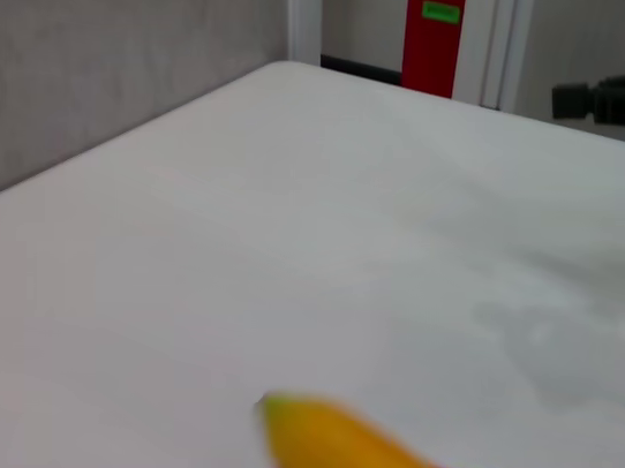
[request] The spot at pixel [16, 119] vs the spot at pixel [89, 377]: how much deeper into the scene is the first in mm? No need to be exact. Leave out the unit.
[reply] 155
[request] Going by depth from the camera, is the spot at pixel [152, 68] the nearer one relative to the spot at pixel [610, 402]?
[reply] No
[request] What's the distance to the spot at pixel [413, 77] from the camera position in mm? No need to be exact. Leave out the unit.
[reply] 2024
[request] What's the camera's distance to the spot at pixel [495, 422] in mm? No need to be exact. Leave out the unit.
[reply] 388
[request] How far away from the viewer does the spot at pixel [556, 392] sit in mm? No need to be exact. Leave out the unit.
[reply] 406
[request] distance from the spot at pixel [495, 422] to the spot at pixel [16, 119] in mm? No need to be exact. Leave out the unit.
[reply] 434
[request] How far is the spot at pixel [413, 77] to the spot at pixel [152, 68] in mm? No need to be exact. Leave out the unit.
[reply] 1437
